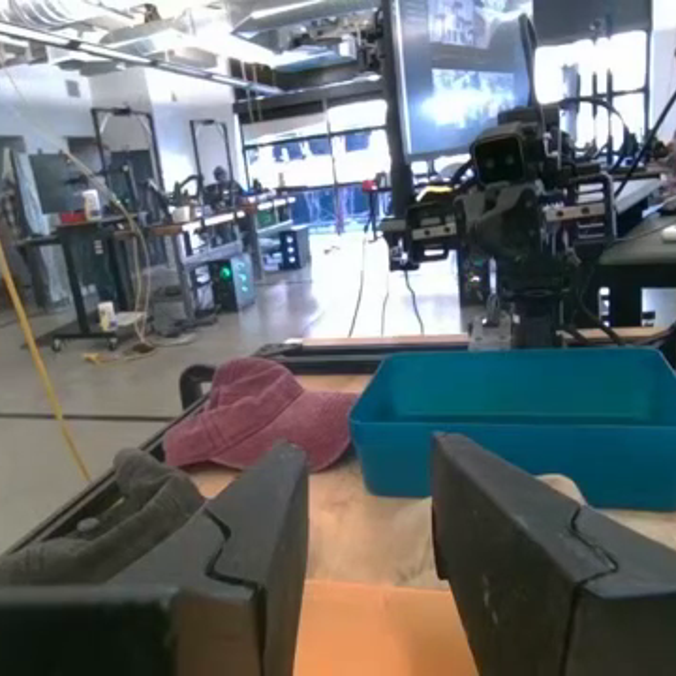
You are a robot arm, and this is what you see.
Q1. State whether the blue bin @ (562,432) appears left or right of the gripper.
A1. right

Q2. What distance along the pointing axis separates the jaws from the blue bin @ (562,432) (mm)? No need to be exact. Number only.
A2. 275

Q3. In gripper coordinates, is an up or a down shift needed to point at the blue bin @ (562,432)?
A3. down

